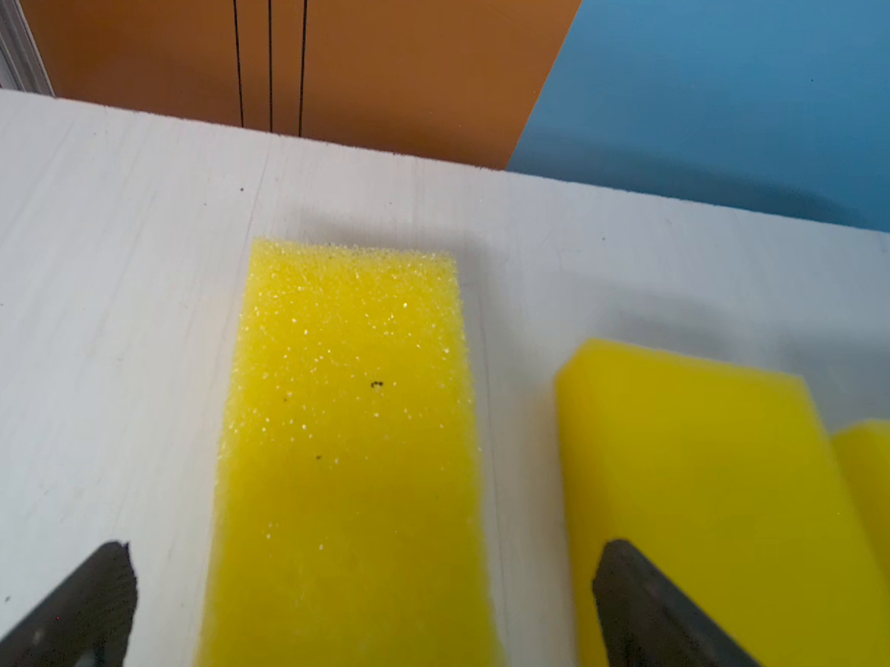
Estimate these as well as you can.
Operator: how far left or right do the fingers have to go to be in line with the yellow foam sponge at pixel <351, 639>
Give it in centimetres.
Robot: Left by 0.5 cm.
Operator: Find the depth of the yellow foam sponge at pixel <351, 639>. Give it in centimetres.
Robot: 10.7 cm.
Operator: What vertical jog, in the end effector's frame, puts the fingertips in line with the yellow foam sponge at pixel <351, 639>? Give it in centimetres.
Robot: Down by 2.3 cm.
